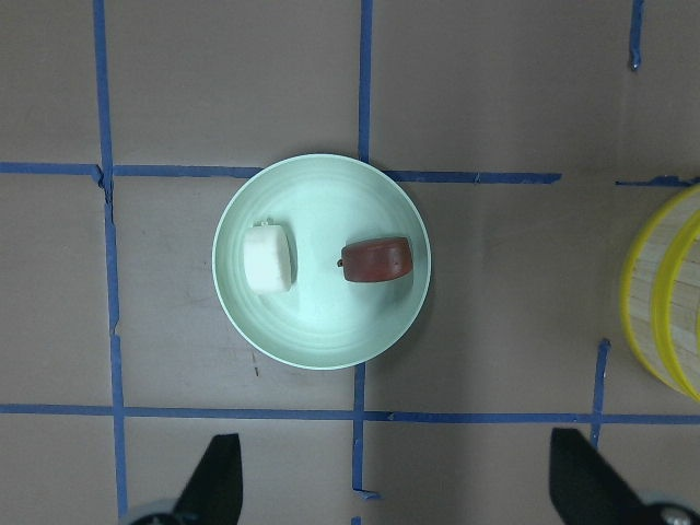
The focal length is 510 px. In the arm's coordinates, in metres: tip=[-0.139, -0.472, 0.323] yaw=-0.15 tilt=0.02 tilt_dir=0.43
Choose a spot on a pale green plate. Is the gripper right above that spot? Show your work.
Pale green plate: pixel (331, 201)
Where the gripper would land: (363, 289)
Offset right in the image ≈ -0.029 m
Offset up in the image ≈ 0.084 m
Image right, in the arm's axes = (cos(yaw), sin(yaw)) = (cos(-0.15), sin(-0.15)) = (0.989, -0.149)
Image up, in the arm's axes = (-sin(yaw), cos(yaw)) = (0.149, 0.989)
Move = offset right * image right + offset up * image up = -0.029 * (0.989, -0.149) + 0.084 * (0.149, 0.989) = (-0.016, 0.087) m
Target = tip + move = (-0.139, -0.472) + (-0.016, 0.087) = (-0.155, -0.385) m
Distance to move = sqrt((-0.016)^2 + 0.087^2) = 0.088 m
Lined up (within 0.02 m)? 0.088 >= 0.02, so no
